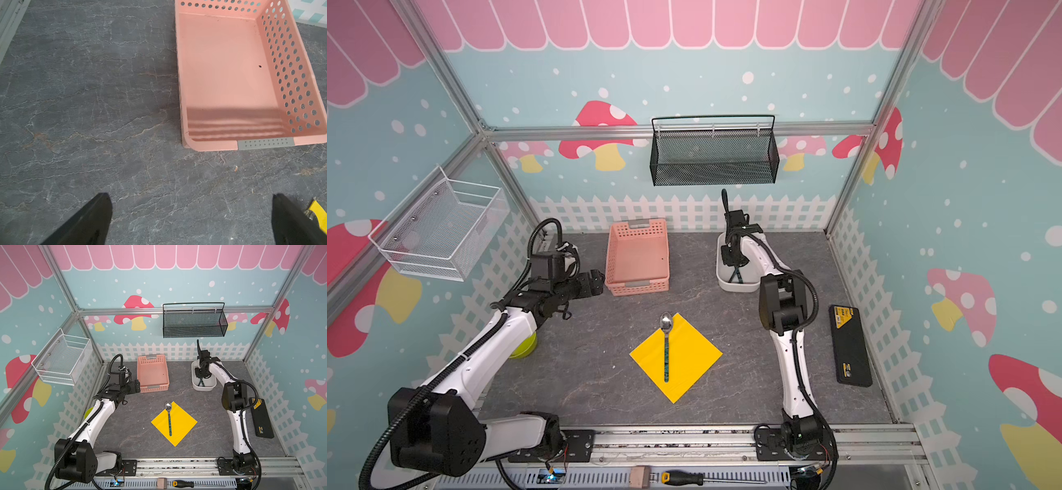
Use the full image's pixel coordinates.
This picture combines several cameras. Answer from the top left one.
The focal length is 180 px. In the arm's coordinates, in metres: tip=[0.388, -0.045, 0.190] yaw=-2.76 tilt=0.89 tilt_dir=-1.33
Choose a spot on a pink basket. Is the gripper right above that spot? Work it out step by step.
Pink basket: at (221, 66)
Spot straight below the gripper: (166, 192)
Error right in the picture: about 0.097 m
Error up in the picture: about 0.211 m
Picture right, in the arm's axes = (cos(yaw), sin(yaw)) = (cos(-2.76), sin(-2.76)) = (-0.928, -0.372)
Picture up, in the arm's axes = (-sin(yaw), cos(yaw)) = (0.372, -0.928)
Move = error right * picture right + error up * picture up = 0.097 * (-0.928, -0.372) + 0.211 * (0.372, -0.928) = (-0.012, -0.232) m
New position = tip + move = (0.388, -0.045) + (-0.012, -0.232) = (0.376, -0.277) m
Length of the move = sqrt((-0.012)^2 + (-0.232)^2) = 0.232 m
Lined up (within 0.02 m)? 0.232 >= 0.02, so no
